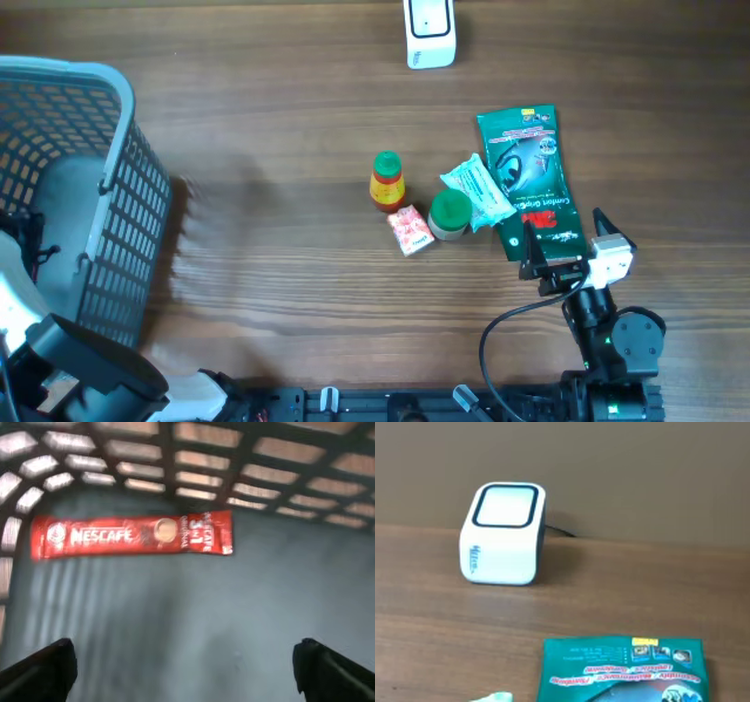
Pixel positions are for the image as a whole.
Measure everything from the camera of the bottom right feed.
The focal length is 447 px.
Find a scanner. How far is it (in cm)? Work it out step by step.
Position in the image: (504, 532)
Edges: (460, 533), (543, 533)
Size in the image = 543 - 460 = 83 px
True size ≈ 9.4 cm
Depth = focal length * true size / size in the image = 447 * 9.4 / 83 = 50.6 cm
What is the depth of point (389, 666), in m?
0.390
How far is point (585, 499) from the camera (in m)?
0.621
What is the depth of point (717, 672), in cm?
38.6
